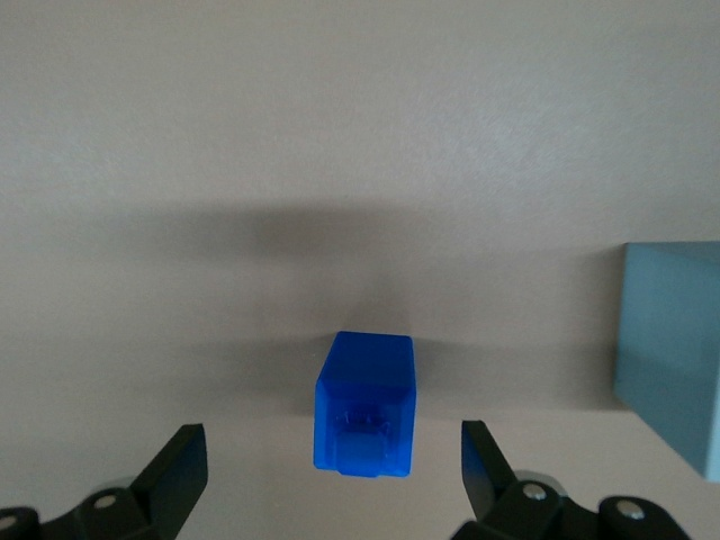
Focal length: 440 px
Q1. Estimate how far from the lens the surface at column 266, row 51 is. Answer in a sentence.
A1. The surface at column 266, row 51 sits 23.4 cm from the camera.

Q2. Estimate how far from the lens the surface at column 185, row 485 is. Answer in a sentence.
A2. The surface at column 185, row 485 sits 12.3 cm from the camera.

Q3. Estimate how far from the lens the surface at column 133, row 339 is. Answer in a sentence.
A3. The surface at column 133, row 339 sits 27.1 cm from the camera.

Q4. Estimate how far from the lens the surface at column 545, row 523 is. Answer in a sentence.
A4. The surface at column 545, row 523 sits 8.4 cm from the camera.

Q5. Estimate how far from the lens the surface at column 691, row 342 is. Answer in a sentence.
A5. The surface at column 691, row 342 sits 18.3 cm from the camera.

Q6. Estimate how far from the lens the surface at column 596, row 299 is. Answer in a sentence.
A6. The surface at column 596, row 299 sits 24.7 cm from the camera.

